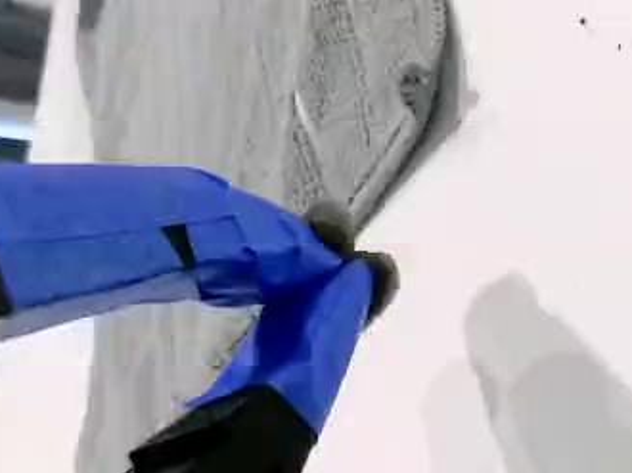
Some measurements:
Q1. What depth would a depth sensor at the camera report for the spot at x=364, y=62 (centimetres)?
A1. about 20.6 centimetres

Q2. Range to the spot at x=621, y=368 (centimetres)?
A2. about 12.6 centimetres

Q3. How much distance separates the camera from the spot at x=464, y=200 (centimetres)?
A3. about 16.6 centimetres

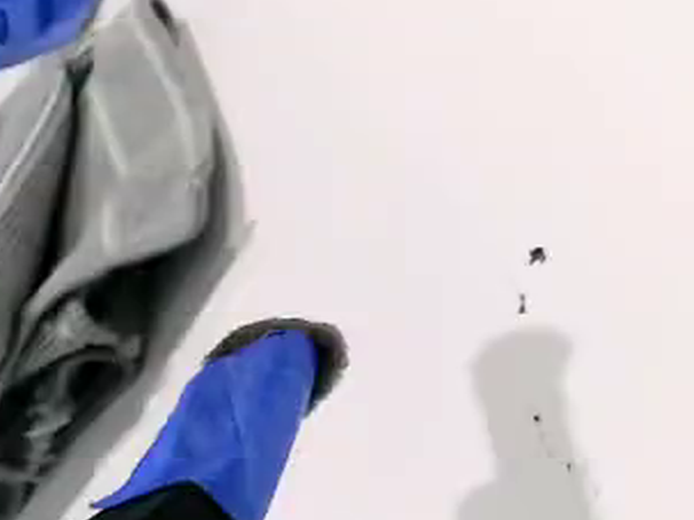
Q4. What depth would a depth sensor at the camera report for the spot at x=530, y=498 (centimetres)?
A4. about 15.9 centimetres

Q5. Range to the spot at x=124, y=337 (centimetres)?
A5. about 27.3 centimetres

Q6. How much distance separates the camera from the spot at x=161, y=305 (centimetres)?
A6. about 28.5 centimetres

